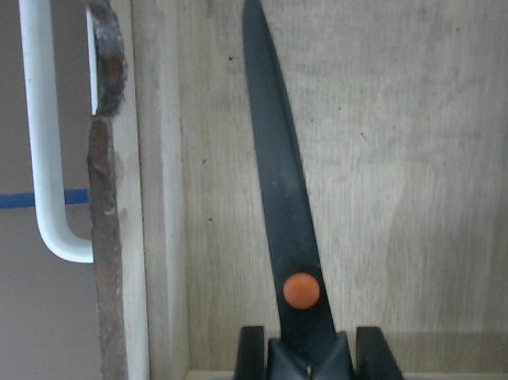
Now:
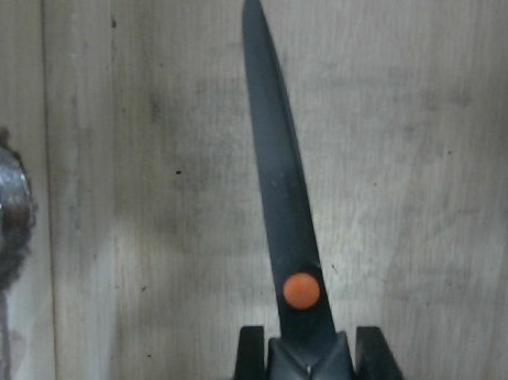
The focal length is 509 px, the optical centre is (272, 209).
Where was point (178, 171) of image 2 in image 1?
[230, 57]
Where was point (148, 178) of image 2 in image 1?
[206, 64]
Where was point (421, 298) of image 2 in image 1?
[440, 159]
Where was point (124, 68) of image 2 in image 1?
out of view
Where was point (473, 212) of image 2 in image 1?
[481, 81]
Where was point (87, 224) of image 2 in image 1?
[162, 90]
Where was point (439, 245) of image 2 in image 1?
[453, 112]
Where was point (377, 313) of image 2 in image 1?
[402, 174]
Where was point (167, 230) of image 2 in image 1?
[223, 108]
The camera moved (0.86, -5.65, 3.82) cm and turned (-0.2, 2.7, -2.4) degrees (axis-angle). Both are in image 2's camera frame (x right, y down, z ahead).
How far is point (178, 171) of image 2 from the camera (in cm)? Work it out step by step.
In image 1: (230, 57)
Lens distortion: small
With the camera's turn undone = (230, 57) rotated by (0.2, -2.7, 2.4) degrees = (212, 52)
Disparity in y = 52 - 171 = -119 px
Pixels from centre = 52 - 209 = -157 px
Depth = (focal length * move down - pixels from centre * move ahead) / disparity = (509 * (-5.65) - (-157) * 3.82) / (-119) = (-2875.85 - (-599.74)) / (-119) = -2276.11 / (-119) = 19.1 cm
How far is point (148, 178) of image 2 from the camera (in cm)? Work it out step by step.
In image 1: (206, 64)
Lens distortion: small
With the camera's turn undone = (206, 64) rotated by (0.2, -2.7, 2.4) degrees = (188, 58)
Disparity in y = 58 - 178 = -120 px
Pixels from centre = 58 - 209 = -151 px
Depth = (focal length * move down - pixels from centre * move ahead) / disparity = (509 * (-5.65) - (-151) * 3.82) / (-120) = (-2875.85 - (-576.82)) / (-120) = -2299.03 / (-120) = 19.2 cm
